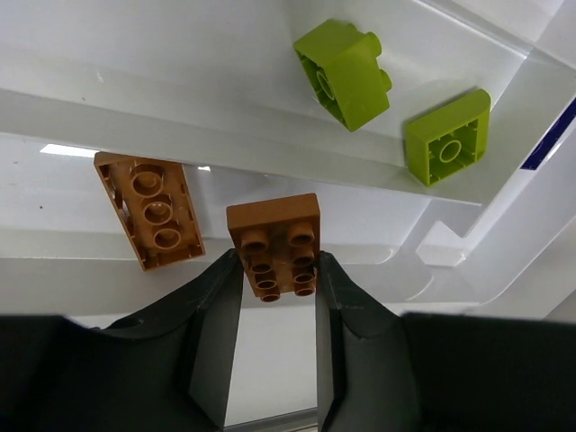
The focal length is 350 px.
In terms of distance from the camera, by what margin does the spot at pixel 381,211 exceed the spot at pixel 83,144, in mm? Roughly is fine. Answer in a sentence. The spot at pixel 381,211 sits deeper in the scene than the spot at pixel 83,144, by 114 mm.
What depth would a depth sensor at the camera report for the spot at pixel 454,82, in mm? Roughly is fine. Answer in a sentence. The spot at pixel 454,82 is at a depth of 185 mm.
Let me know the depth of the spot at pixel 529,306. [mm] Roughly is fine. Answer in a sentence. The camera is separated from the spot at pixel 529,306 by 457 mm.
